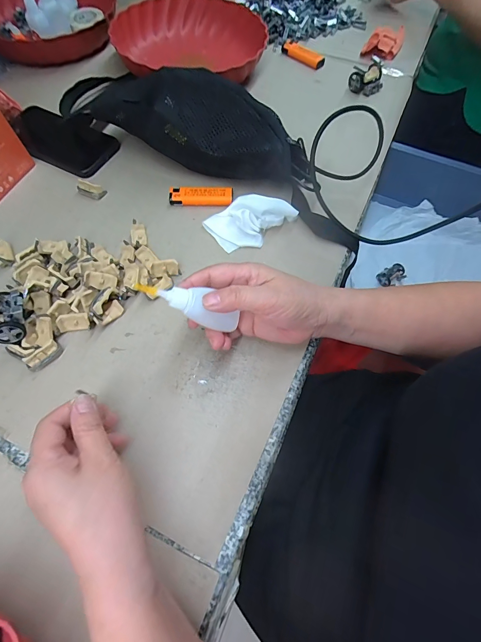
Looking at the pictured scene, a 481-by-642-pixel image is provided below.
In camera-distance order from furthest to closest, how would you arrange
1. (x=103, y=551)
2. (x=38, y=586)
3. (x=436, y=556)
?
(x=38, y=586), (x=103, y=551), (x=436, y=556)

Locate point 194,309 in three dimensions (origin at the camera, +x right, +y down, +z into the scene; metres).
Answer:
(-0.038, -0.010, 0.269)

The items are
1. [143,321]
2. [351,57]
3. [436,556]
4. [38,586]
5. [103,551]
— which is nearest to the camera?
[436,556]

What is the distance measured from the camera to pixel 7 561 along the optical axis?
25.8cm

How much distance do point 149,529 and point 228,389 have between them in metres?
0.131

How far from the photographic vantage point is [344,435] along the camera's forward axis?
0.344m

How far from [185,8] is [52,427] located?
74.5 centimetres

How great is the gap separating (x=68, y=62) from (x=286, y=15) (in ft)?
1.348

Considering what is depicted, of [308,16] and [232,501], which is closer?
[232,501]

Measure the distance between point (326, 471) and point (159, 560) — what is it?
0.586 feet

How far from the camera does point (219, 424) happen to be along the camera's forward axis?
0.302m

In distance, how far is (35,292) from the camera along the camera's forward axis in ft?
1.134

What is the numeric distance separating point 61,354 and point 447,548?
1.120ft

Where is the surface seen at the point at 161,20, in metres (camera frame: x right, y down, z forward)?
(-0.145, -0.553, 0.601)

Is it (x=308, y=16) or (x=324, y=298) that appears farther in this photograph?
(x=308, y=16)

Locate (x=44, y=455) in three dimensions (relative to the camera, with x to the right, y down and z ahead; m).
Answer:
(-0.130, 0.089, 0.217)

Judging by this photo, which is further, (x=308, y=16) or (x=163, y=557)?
(x=308, y=16)

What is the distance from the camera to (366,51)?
22.65 inches

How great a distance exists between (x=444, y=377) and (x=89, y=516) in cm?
25.2

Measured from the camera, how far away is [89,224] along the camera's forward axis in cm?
40.8

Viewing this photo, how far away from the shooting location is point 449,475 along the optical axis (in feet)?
0.602

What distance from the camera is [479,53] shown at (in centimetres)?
62.2

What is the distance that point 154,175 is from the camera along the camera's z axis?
1.466ft
